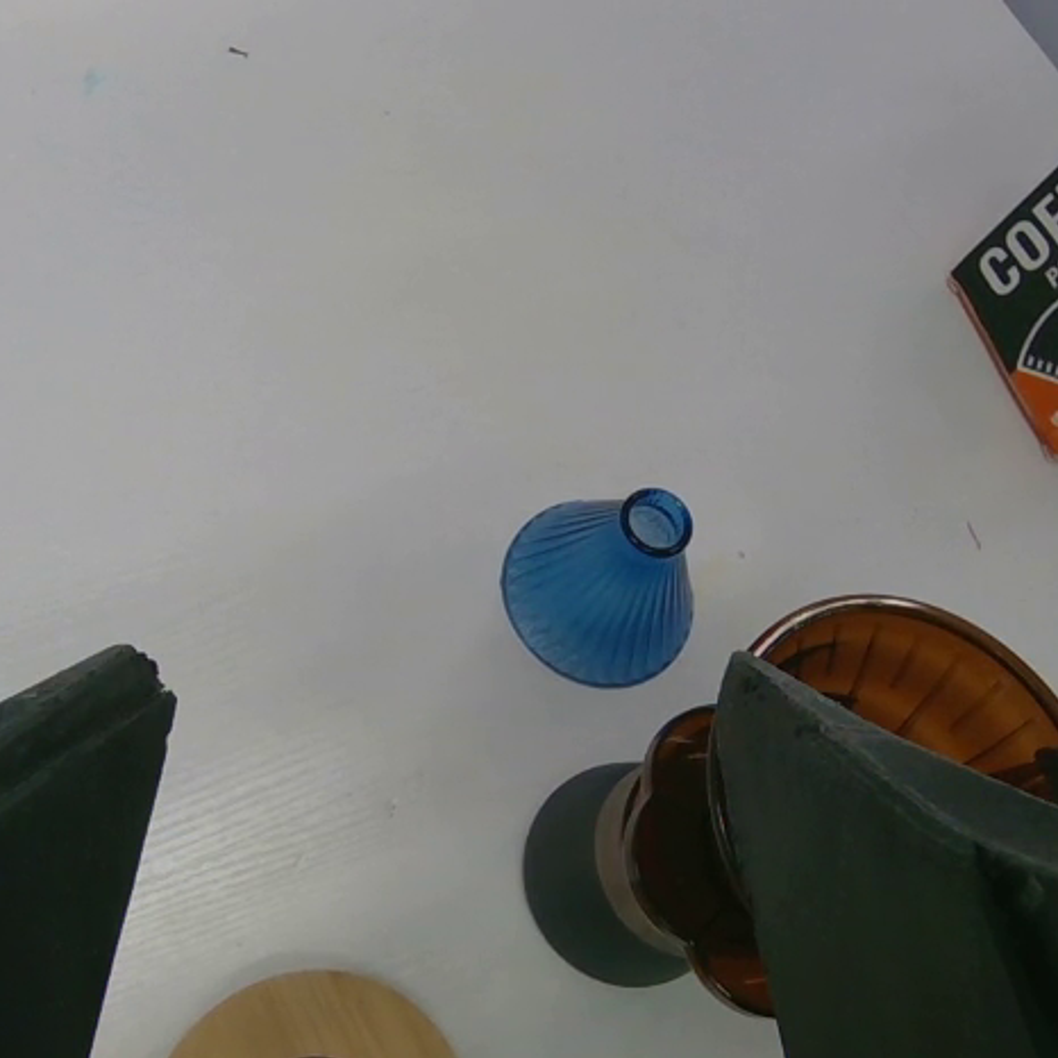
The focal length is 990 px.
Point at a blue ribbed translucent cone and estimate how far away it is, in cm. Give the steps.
Location: (598, 591)
Endpoints: (502, 588), (691, 588)
Span in the image = 691 - 502 = 189 px
Actual span ≈ 8.6 cm
Distance = focal length × actual span / span in the image = 990 × 8.6 / 189 = 45.0 cm
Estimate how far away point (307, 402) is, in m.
0.484
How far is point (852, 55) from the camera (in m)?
0.673
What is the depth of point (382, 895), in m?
0.401
